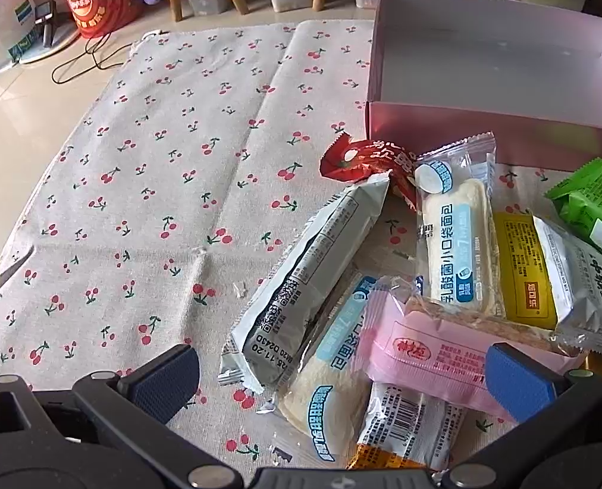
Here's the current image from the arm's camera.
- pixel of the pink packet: (439,354)
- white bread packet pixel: (455,245)
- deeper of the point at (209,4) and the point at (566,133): point at (209,4)
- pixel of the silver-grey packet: (306,270)
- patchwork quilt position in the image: not visible
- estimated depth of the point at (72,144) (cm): 32.5
